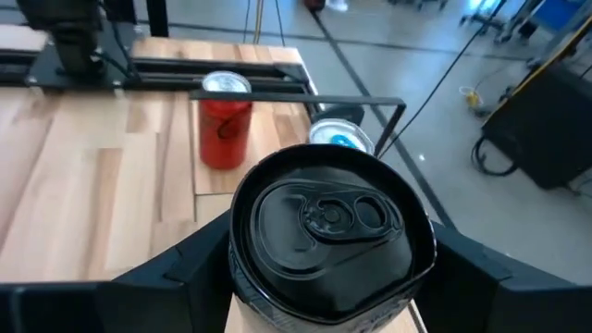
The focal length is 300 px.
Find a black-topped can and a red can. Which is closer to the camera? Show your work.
Black-topped can: at (331, 254), depth: about 7.8 cm
Red can: at (225, 115), depth: about 34.0 cm
Depths: 7.8 < 34.0
Closer: black-topped can
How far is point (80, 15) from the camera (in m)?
0.385
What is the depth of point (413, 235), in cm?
8.9
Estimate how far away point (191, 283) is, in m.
0.061
